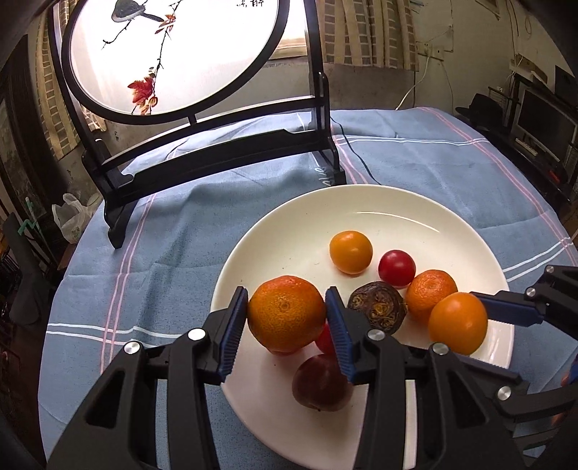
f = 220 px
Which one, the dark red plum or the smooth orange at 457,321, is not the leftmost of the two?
The smooth orange.
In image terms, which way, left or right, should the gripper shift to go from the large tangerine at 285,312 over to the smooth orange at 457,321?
Right.
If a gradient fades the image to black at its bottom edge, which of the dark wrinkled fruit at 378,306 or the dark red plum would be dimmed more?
The dark red plum.
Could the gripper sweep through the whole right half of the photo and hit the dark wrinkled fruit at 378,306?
Yes.
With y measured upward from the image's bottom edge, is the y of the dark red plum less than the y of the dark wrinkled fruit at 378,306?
Yes.
